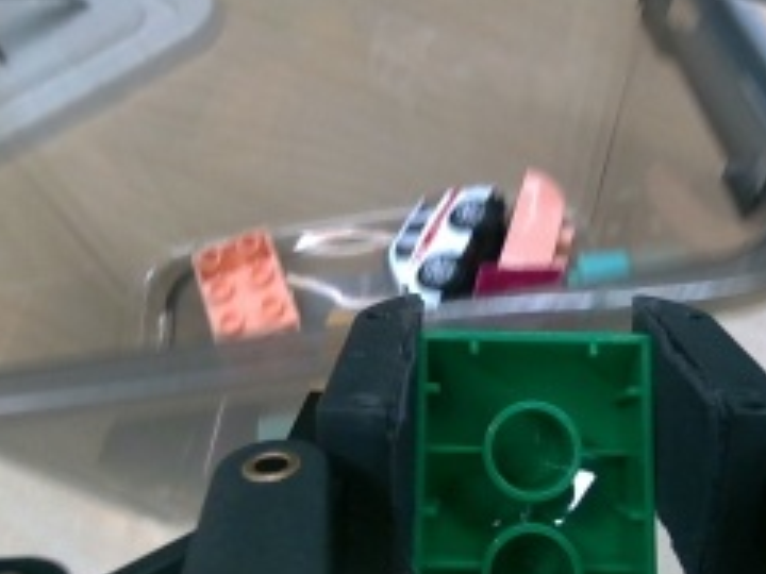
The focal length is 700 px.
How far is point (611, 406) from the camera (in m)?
0.089
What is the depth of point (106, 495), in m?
0.254
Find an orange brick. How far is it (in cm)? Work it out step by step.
Location: (247, 282)
Opposite edges: (205, 302), (287, 275)
Apparent size = sqrt((287 - 205)**2 + (302 - 275)**2) = 86 px
True size ~ 3.3 cm
Distance = focal length * true size / apparent size = 700 * 3.3 / 86 = 26.9 cm
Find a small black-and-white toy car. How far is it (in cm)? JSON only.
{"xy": [445, 237], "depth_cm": 25.6}
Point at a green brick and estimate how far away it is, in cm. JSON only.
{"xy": [534, 499], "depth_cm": 8.3}
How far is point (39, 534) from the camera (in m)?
0.246
